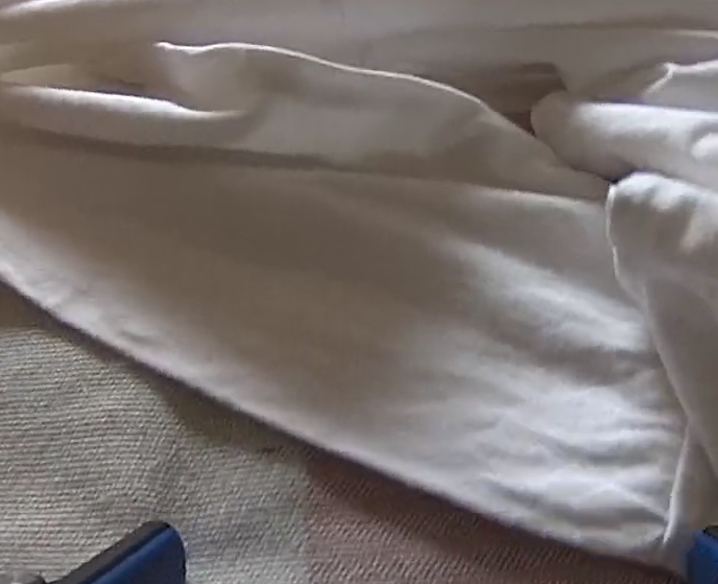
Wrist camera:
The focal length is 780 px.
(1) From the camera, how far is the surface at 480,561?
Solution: 14.6 centimeters
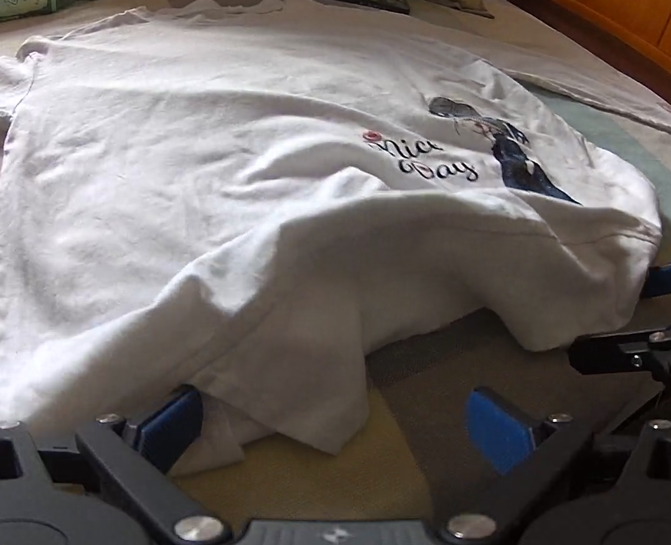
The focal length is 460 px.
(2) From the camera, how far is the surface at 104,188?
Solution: 22.2 centimeters
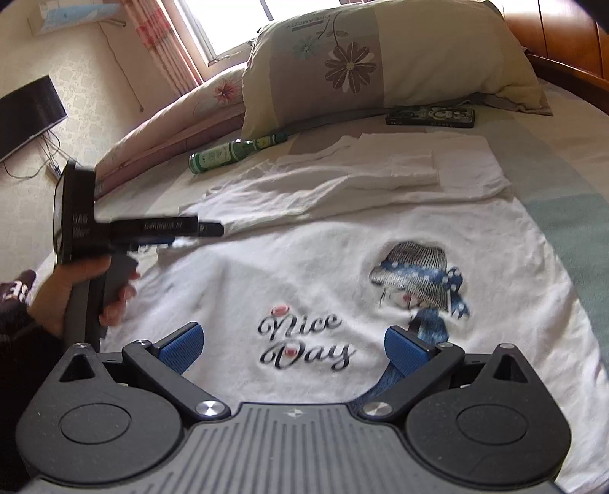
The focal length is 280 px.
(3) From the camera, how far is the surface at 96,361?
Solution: 6.5 centimeters
